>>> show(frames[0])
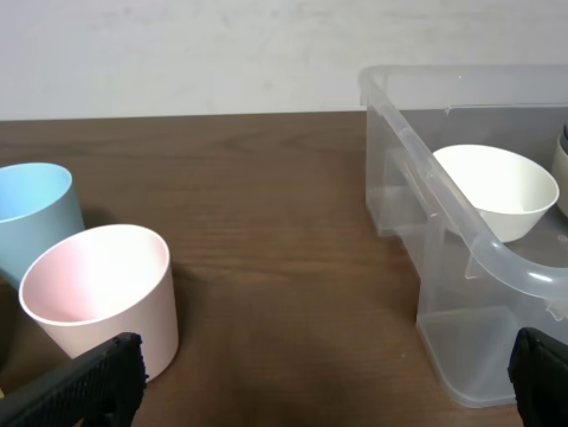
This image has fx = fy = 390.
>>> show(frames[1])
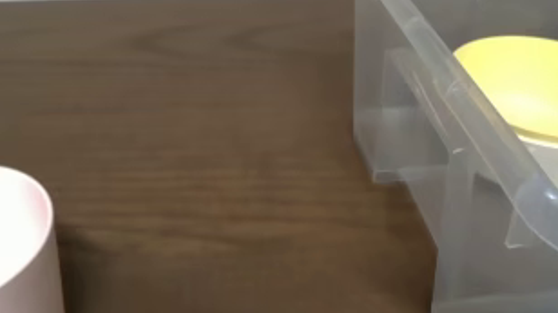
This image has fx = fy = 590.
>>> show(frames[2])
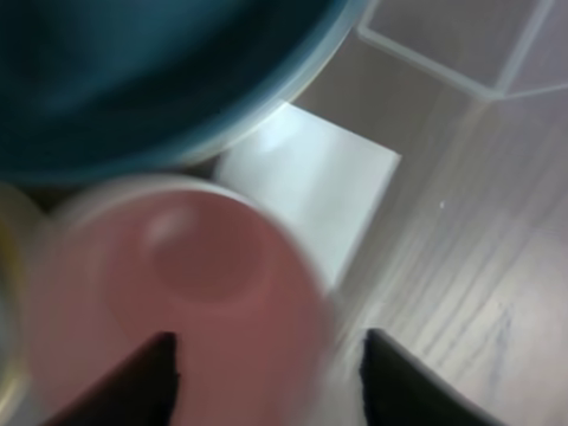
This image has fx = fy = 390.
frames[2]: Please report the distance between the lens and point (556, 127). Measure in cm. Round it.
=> Along the camera's viewing axis, point (556, 127) is 18cm out.
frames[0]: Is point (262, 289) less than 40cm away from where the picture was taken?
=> Yep
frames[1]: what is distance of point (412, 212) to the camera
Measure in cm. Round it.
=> The camera's distance to point (412, 212) comes out to 35cm.
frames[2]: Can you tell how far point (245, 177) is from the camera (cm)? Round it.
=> Point (245, 177) appears at a camera distance of 18cm.
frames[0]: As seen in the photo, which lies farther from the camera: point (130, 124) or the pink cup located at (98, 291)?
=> For point (130, 124) versus the pink cup located at (98, 291), the deeper object is point (130, 124).
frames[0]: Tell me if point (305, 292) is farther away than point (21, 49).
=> Nope
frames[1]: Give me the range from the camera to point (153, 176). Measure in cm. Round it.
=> The range from the camera to point (153, 176) is 37cm.
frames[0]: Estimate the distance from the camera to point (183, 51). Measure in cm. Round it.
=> The photo places point (183, 51) at a depth of 53cm.
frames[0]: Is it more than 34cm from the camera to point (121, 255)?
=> Nope
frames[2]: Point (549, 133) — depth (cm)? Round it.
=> Point (549, 133) sits 18cm from the camera.
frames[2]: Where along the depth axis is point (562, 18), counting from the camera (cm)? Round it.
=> Point (562, 18) appears at a camera distance of 18cm.
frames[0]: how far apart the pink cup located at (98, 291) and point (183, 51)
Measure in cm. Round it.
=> The direct distance between the pink cup located at (98, 291) and point (183, 51) works out to 38cm.
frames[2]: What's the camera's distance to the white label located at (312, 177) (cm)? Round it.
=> The range from the camera to the white label located at (312, 177) is 18cm.
